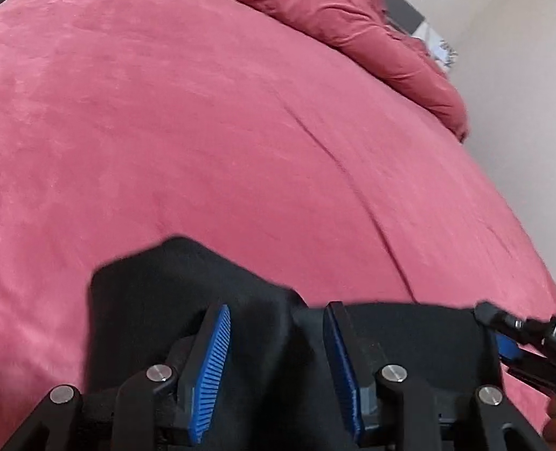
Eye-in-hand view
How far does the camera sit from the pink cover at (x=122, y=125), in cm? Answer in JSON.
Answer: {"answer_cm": 26.3}
